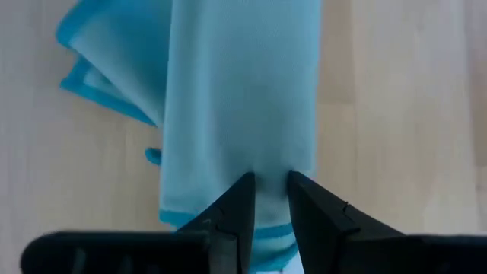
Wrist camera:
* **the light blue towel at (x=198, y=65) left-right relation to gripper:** left
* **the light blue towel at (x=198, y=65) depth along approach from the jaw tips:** 1 inch
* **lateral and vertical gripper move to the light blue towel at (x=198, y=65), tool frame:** left: 3.2 cm, then up: 4.9 cm
